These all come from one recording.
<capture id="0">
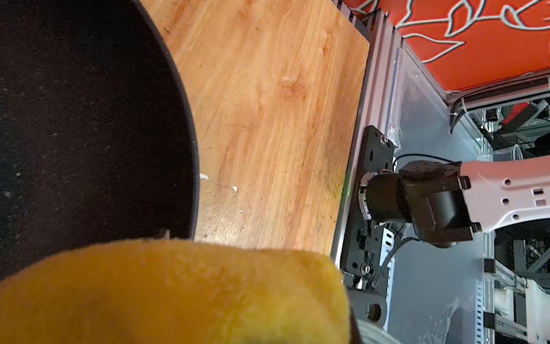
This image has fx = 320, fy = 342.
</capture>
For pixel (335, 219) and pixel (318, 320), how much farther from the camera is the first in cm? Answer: ~32.9 cm
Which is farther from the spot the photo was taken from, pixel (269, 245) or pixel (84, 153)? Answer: Pixel (269, 245)
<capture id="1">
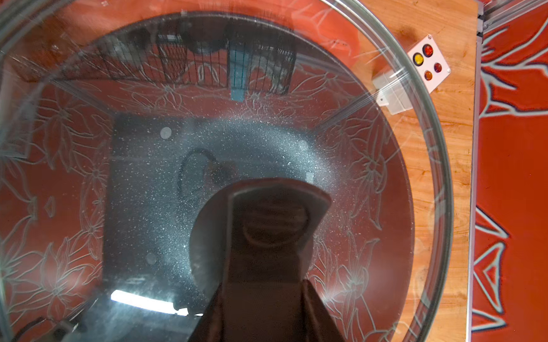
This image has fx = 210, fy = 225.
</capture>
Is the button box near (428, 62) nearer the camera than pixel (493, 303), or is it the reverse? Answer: The button box near (428, 62)
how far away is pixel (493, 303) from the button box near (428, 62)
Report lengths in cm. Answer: ~39.8 cm
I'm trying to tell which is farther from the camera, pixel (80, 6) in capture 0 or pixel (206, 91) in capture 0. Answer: Pixel (206, 91) in capture 0
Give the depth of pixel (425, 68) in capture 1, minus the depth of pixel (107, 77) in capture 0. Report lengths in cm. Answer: 6.2 cm
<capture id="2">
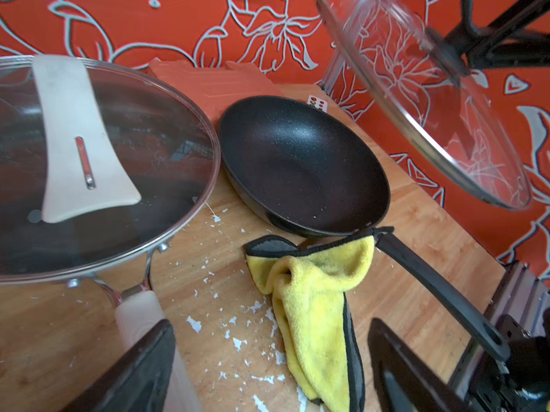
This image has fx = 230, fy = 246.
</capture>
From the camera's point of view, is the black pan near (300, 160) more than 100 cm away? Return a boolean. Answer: False
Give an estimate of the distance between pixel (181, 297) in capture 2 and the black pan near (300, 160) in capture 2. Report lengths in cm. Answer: ~34.1 cm
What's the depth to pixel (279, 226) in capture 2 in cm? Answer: ~32.5 cm
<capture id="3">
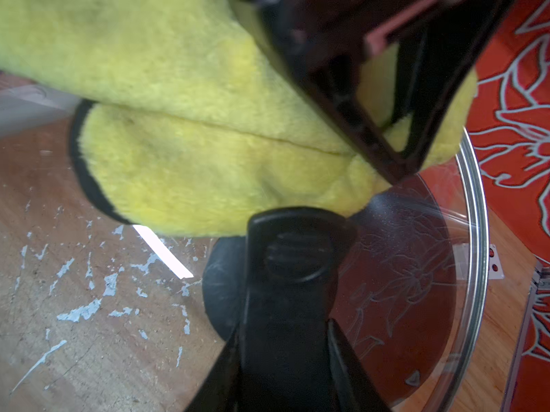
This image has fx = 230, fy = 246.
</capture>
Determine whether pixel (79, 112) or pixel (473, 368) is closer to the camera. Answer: Pixel (79, 112)
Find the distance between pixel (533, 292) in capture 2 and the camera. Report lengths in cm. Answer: ~51.7 cm
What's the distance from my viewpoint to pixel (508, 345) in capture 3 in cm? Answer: ~39.6 cm
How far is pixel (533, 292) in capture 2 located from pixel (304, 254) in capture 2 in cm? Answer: ~55.5 cm
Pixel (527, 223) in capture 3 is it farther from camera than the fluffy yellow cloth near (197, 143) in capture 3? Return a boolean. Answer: True
